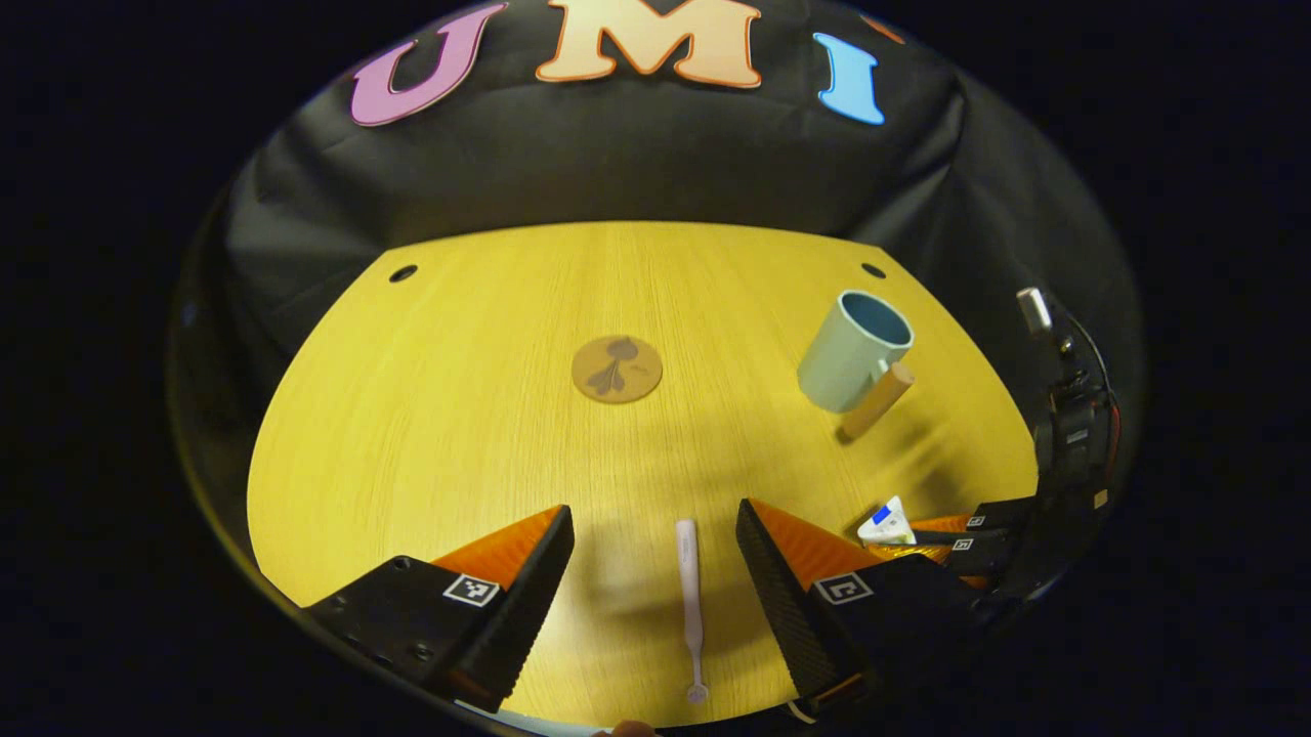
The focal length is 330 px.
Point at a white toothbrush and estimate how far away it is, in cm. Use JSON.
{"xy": [689, 566], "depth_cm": 19.1}
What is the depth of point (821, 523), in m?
0.219
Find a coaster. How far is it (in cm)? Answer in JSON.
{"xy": [617, 361], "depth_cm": 32.0}
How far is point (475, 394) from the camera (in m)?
0.283
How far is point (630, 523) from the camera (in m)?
0.216
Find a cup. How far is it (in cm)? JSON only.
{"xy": [862, 341], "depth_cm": 23.2}
